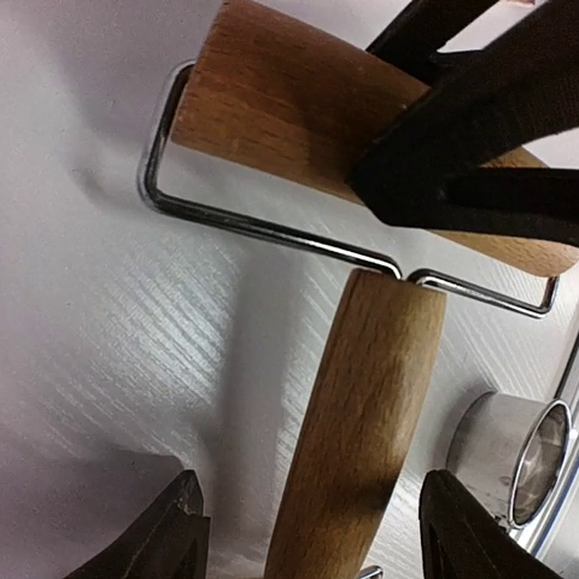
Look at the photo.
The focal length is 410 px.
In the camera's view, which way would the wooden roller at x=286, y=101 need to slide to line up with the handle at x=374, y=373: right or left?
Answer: right
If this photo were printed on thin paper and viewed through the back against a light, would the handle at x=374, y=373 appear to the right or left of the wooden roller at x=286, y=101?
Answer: left
